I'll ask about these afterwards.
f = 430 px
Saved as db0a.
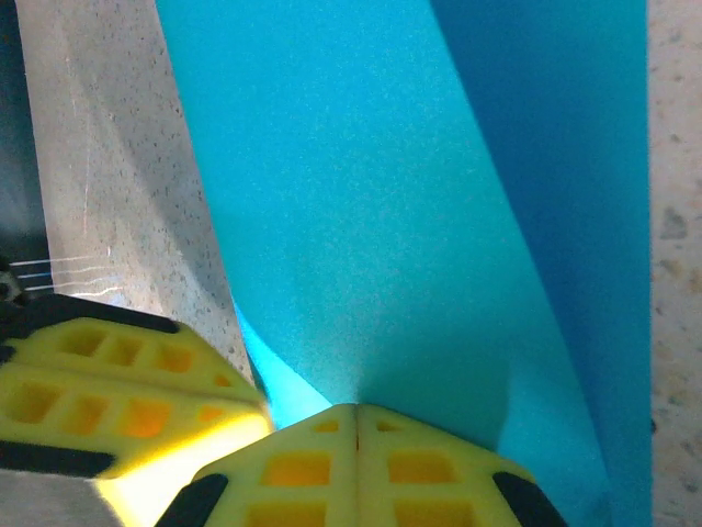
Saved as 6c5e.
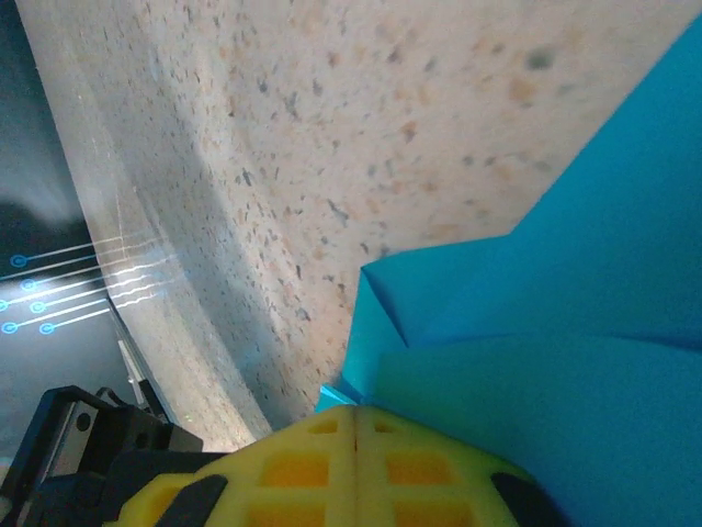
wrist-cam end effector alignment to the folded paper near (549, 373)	Right 2 cm, then up 3 cm
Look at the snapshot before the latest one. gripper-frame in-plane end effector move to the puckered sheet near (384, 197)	Right 0 cm, then up 5 cm
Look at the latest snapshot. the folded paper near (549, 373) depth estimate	6 cm
